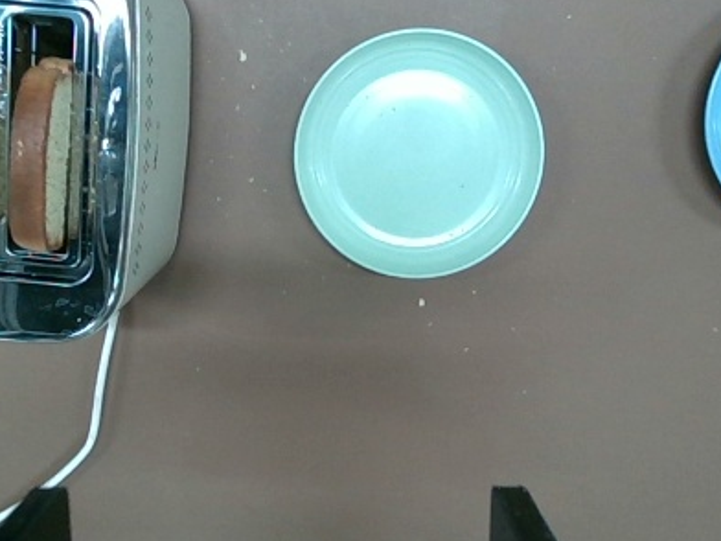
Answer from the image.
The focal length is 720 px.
Input: Is the mint-green plate at (x=418, y=151) on the gripper's right or left side?
Output: right
Input: Teleop check — nudging the hand 10 inches forward, would it still be short of the mint-green plate at (x=418, y=151)? Reply YES or NO.
Output: YES
Input: how far to the slice at (x=41, y=118) from gripper tips in each direction
Output: left 5.5 inches, up 4.1 inches, forward 8.5 inches
